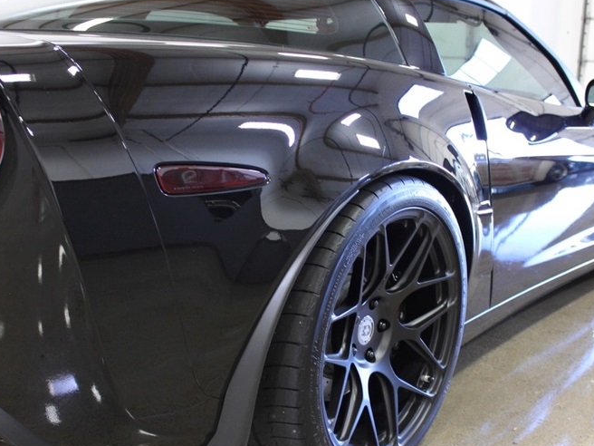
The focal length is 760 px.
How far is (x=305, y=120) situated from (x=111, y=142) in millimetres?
400

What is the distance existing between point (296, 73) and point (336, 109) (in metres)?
0.11

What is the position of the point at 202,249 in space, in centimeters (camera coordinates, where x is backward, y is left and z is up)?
(-129, 16, -5)

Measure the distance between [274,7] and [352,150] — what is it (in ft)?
1.85

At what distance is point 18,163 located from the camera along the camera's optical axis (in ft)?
3.86

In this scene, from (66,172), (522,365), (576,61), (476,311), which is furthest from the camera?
(576,61)

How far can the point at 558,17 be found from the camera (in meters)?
10.4

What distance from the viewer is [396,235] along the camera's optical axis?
1.72 metres

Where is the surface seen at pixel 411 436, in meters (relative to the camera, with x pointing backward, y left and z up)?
(-1.81, -0.27, -0.51)

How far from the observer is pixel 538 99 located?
2545 mm

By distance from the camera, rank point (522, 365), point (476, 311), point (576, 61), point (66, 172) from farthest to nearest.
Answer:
point (576, 61) > point (522, 365) > point (476, 311) > point (66, 172)

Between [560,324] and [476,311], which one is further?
[560,324]

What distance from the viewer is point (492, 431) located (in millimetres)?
2015

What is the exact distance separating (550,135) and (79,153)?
1666 millimetres

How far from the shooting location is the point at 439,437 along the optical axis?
1984mm

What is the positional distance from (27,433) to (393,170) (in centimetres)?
86

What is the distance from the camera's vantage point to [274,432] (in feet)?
4.90

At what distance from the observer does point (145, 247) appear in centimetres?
123

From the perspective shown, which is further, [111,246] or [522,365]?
[522,365]

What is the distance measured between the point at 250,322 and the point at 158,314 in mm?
174

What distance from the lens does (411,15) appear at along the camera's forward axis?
6.84 feet

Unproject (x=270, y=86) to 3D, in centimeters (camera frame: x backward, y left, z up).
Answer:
(-143, 5, 25)

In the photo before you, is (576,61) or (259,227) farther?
(576,61)
